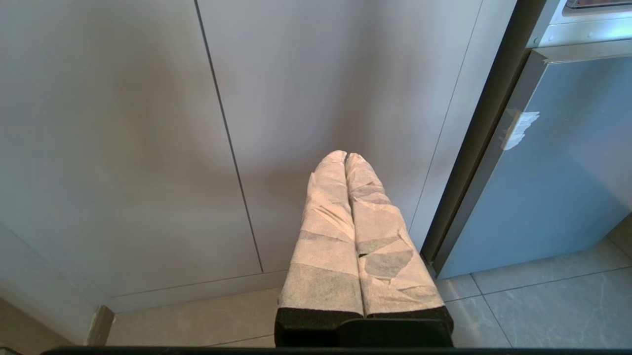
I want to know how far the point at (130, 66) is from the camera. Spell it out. Forty-eight centimetres.
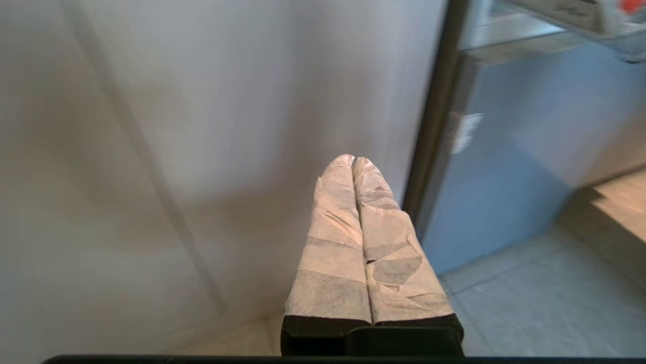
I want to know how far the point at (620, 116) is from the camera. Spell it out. Eighty-seven centimetres.
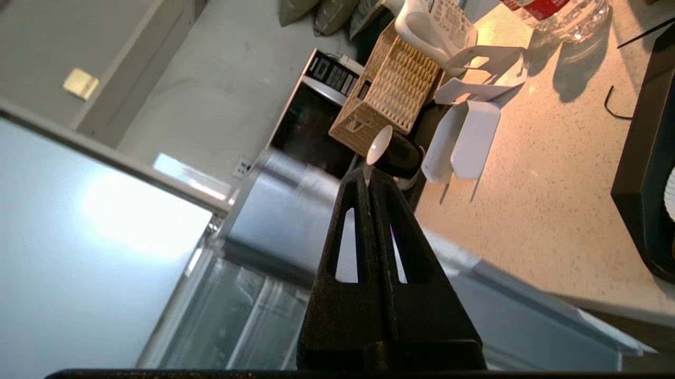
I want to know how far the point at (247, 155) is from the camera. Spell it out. One hundred forty-five centimetres.
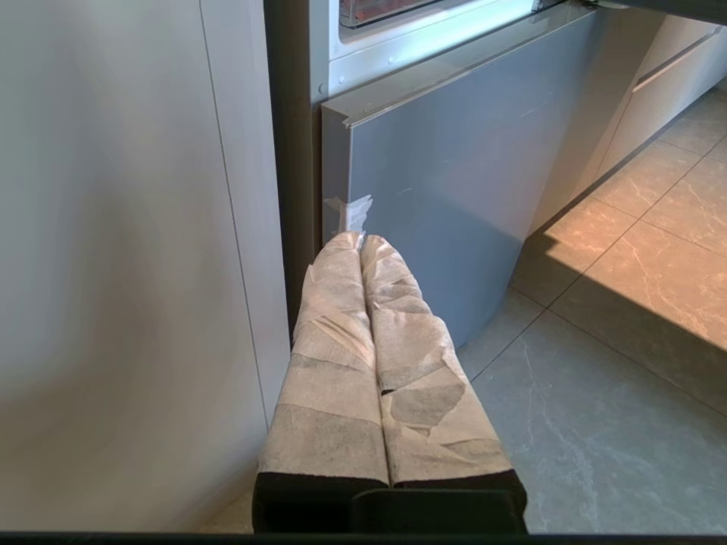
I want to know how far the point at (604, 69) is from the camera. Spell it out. One hundred twenty-one centimetres.
